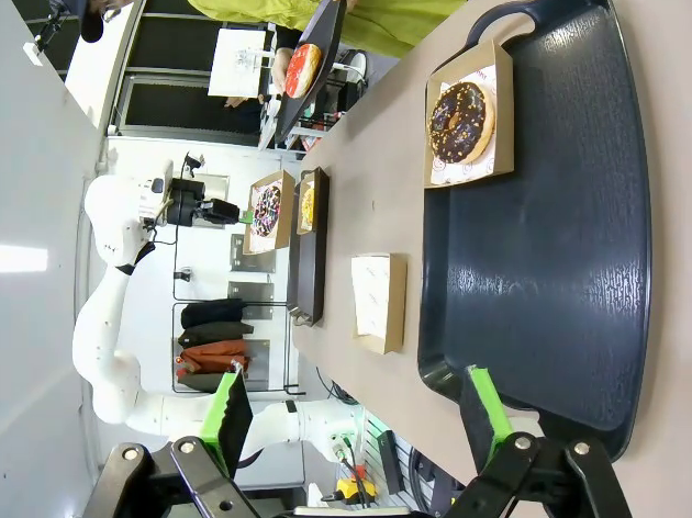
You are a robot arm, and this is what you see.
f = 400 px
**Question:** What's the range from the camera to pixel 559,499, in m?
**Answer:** 0.100 m

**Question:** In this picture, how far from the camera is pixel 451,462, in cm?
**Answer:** 41.9 cm

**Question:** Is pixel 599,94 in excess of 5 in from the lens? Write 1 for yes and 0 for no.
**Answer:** 1

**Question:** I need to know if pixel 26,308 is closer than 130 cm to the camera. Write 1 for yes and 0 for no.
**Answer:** 0

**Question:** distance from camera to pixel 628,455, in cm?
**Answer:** 21.4 cm

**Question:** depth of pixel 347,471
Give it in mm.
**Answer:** 973 mm

